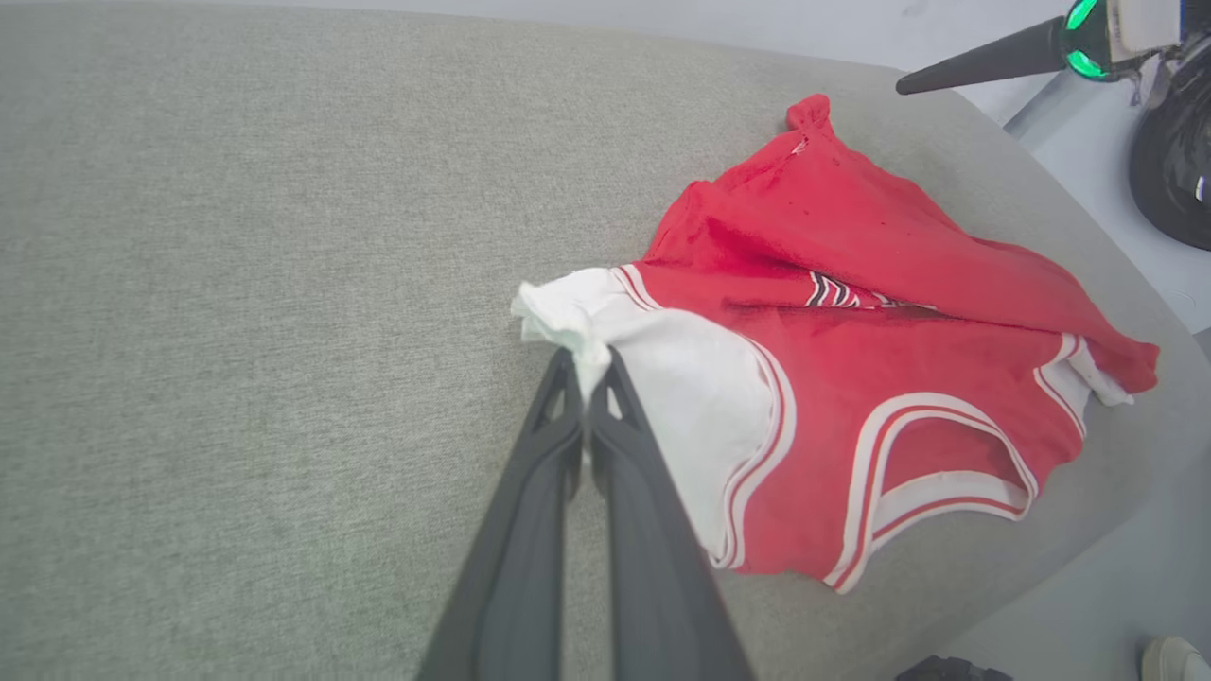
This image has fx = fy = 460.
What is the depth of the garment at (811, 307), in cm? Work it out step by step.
True size ≈ 23.2 cm
Edges: (707, 182), (981, 511)
Size in pixels = √((981 - 707)² + (511 - 182)²) = 428 px
Depth = focal length × true size / size in pixels = 460 × 23.2 / 428 = 24.9 cm
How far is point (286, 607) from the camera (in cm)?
15.0
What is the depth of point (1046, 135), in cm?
93.6
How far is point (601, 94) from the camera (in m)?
0.34
